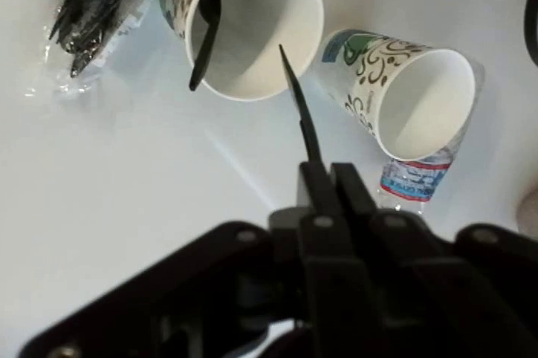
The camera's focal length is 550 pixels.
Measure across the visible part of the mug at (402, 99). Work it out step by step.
True size ~ 12.0 cm
Opposite edges: (319, 82), (469, 114)
Size in pixels = sqrt((469 - 319)**2 + (114 - 82)**2) = 153 px
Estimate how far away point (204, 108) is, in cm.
45.6
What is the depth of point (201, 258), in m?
0.112
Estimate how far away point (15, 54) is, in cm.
37.9
